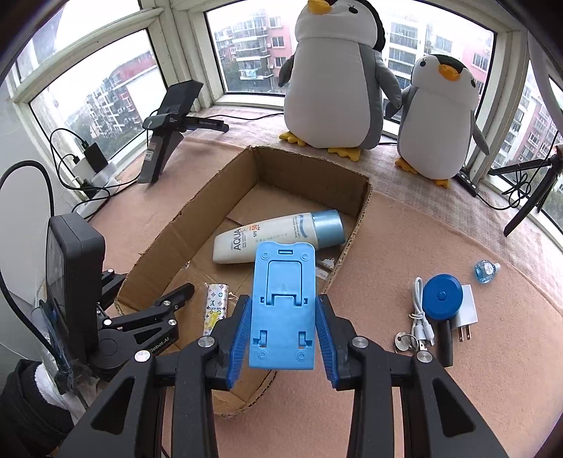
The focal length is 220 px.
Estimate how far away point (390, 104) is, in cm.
25.4
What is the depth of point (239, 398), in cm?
16.6
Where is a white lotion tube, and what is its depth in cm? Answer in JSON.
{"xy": [321, 229], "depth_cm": 21.5}
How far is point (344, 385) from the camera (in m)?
0.064
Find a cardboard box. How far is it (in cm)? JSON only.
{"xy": [264, 183], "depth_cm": 30.4}
